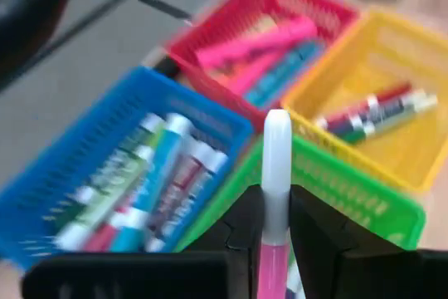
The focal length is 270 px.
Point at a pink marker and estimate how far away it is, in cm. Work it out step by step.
Location: (299, 29)
Edge pixels: (199, 62), (314, 24)
Apparent size = sqrt((314 - 199)**2 + (62 - 24)**2) = 121 px
True size ~ 12.2 cm
Distance = focal length * true size / apparent size = 270 * 12.2 / 121 = 27.2 cm
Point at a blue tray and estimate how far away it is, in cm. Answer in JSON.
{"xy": [146, 92], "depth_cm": 22.6}
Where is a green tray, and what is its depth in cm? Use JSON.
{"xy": [375, 206], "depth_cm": 18.0}
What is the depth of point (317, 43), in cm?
27.2
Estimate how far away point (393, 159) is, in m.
0.239
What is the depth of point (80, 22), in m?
1.417
